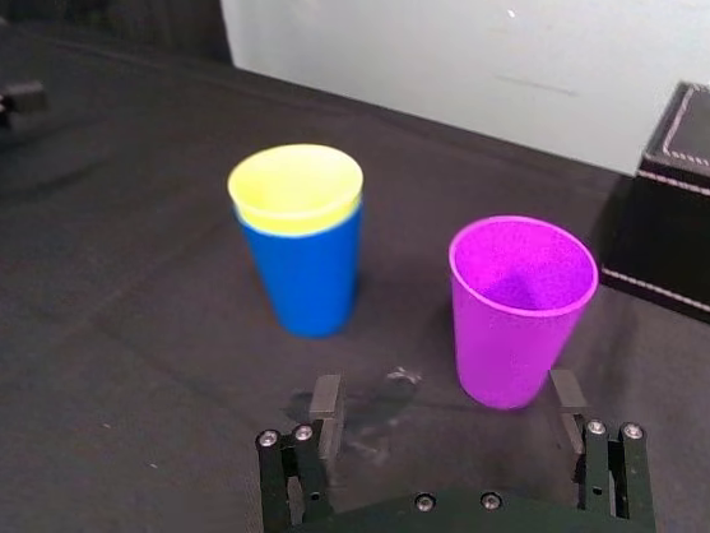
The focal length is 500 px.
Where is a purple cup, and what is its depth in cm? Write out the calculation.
Position in the image: (523, 274)
Opposite edges: (519, 217), (532, 398)
Size in pixels = sqrt((532 - 519)^2 + (398 - 217)^2) = 181 px
Actual size: about 9.0 cm
Distance = focal length * actual size / size in pixels = 500 * 9.0 / 181 = 24.9 cm
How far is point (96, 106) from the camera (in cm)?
51.4
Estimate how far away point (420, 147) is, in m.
0.461
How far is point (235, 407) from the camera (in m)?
0.250
